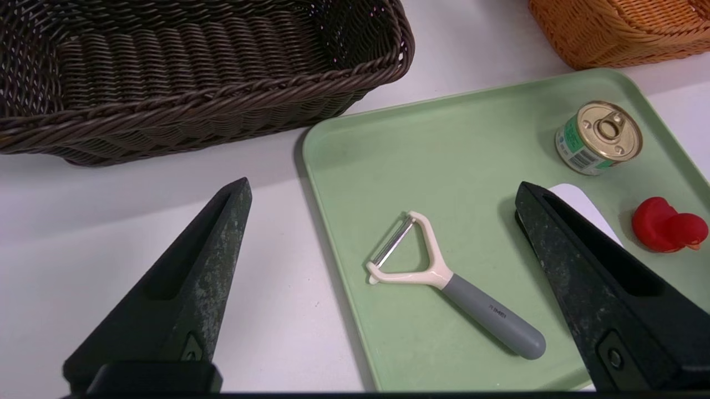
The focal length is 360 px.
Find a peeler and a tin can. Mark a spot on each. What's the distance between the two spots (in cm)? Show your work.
Peeler: pixel (439, 271), depth ~ 27.7 cm
Tin can: pixel (599, 137), depth ~ 32.8 cm
Gap in the image plane ~ 19.8 cm
Depth gap = 32.8 - 27.7 = 5.1 cm
Total distance = sqrt(gap in the image plane**2 + depth gap**2) = sqrt(19.8**2 + 5.1**2) = 20.4 cm
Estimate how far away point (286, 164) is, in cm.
31.3
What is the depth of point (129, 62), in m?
0.314
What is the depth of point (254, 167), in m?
0.307
